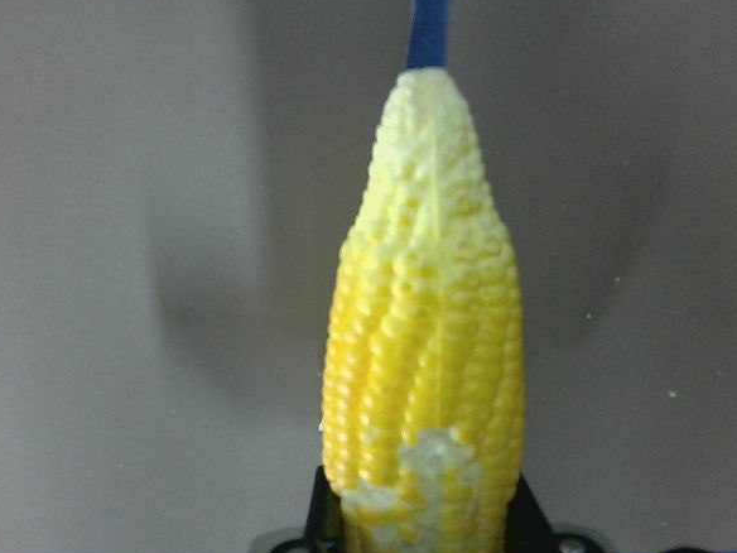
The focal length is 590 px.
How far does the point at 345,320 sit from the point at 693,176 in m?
0.113

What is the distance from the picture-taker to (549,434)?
7.22 inches

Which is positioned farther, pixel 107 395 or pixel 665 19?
pixel 107 395

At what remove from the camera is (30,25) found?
147 mm

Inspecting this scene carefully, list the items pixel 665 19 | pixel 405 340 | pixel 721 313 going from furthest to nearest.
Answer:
1. pixel 721 313
2. pixel 665 19
3. pixel 405 340

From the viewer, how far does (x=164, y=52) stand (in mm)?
150

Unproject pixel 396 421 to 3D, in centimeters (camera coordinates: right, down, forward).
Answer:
(0.5, 2.8, 11.2)

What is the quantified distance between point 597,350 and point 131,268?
0.139 m

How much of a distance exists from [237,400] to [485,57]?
0.394 ft

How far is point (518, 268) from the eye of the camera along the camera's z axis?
16.9 centimetres

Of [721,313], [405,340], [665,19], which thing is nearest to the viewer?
[405,340]

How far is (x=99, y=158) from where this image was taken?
15.7 cm

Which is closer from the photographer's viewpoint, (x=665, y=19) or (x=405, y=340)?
(x=405, y=340)

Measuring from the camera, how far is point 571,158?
161mm

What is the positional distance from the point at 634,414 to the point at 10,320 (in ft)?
0.621

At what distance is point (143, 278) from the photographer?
0.166 m

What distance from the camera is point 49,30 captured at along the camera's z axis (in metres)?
0.148

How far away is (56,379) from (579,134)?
6.53 inches

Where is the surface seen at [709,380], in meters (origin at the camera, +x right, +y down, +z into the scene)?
(0.106, 0.032, 0.180)

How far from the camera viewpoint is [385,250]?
10.8 cm

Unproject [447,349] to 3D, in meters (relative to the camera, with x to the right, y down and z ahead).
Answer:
(0.015, 0.014, 0.109)

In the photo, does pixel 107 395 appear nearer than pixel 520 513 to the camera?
No
